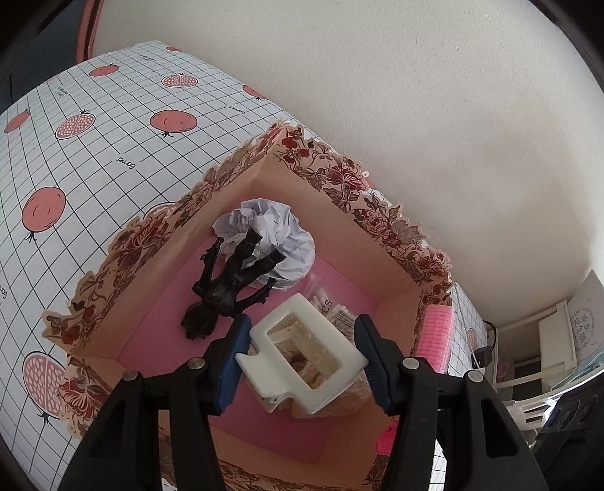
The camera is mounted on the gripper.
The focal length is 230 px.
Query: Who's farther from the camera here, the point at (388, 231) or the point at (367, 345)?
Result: the point at (388, 231)
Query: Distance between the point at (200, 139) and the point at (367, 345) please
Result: 0.31 metres
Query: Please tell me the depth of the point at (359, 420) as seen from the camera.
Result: 0.18 metres
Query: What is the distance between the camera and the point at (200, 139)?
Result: 0.26 metres
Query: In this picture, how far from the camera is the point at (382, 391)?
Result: 0.07 metres
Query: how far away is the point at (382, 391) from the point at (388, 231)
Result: 0.17 metres
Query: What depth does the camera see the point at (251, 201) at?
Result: 0.21 metres
